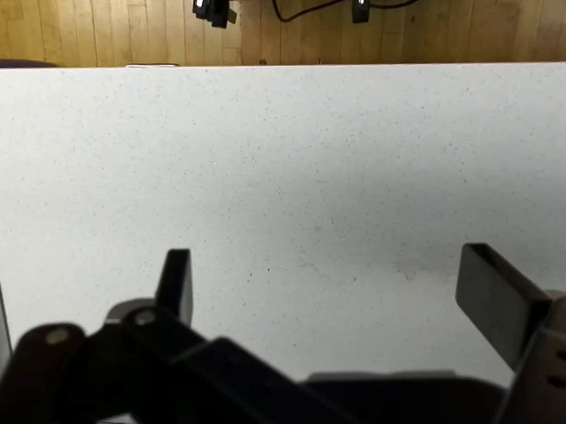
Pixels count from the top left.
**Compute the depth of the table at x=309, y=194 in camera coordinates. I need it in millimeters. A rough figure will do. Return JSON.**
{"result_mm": 721}

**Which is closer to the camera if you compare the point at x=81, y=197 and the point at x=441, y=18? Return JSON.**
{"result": "point at x=81, y=197"}

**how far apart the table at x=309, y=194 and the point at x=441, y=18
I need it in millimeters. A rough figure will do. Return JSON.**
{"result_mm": 907}

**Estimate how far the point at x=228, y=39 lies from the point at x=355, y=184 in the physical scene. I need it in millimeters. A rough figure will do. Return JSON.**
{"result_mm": 879}

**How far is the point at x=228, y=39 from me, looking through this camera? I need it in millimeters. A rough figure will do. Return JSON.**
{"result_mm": 1420}

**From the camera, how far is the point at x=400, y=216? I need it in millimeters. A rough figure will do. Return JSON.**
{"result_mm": 724}

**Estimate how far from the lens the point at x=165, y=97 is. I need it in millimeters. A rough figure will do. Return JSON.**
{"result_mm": 687}

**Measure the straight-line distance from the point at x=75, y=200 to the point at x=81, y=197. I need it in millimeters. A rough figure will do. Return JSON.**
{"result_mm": 12}

